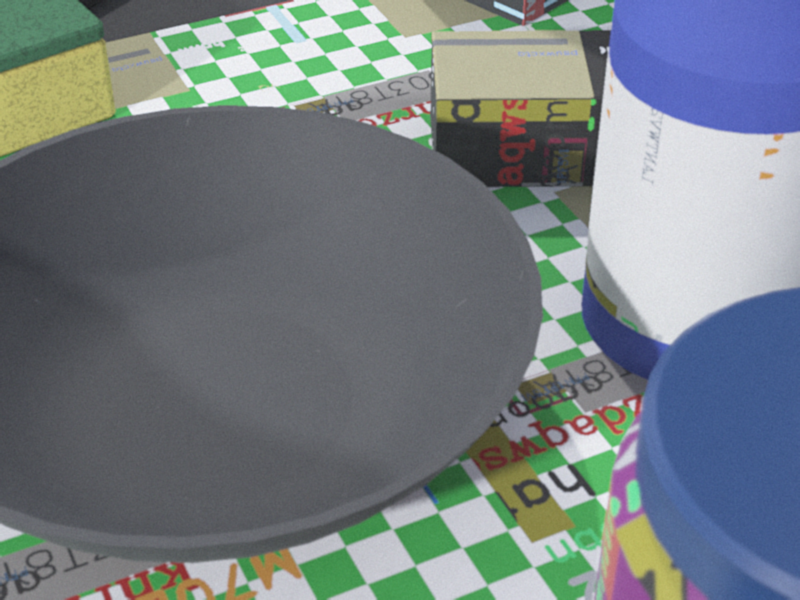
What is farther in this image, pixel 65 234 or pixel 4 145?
pixel 4 145

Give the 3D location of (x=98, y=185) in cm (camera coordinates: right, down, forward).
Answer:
(-8.6, -3.3, 40.9)

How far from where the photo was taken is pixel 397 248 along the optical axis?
402mm

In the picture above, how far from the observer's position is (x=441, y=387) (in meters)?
0.367

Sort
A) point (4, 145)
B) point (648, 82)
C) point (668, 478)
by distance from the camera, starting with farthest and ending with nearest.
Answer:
point (4, 145) > point (648, 82) > point (668, 478)

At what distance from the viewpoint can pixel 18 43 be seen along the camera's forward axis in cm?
45.5

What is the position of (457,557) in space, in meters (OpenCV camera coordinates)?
(0.014, 0.062, 0.343)

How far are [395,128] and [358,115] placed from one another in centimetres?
1.5

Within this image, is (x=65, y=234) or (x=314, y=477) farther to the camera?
(x=65, y=234)

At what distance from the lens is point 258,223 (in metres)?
0.417

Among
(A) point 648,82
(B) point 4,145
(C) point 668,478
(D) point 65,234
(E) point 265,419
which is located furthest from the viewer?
(B) point 4,145

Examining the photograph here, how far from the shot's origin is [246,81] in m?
0.507

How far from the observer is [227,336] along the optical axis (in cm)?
39.7

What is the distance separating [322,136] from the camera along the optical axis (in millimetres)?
413

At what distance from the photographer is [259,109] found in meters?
0.415

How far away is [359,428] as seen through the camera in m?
0.370

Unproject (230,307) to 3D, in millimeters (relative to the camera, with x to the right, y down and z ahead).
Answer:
(-48, 2, 406)

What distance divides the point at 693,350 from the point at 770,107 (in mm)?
106

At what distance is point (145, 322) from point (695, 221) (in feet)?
0.506

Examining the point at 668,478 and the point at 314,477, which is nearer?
the point at 668,478

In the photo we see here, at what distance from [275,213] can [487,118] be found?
74 millimetres

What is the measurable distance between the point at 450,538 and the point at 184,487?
67 millimetres

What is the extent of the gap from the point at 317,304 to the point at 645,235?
0.098 meters
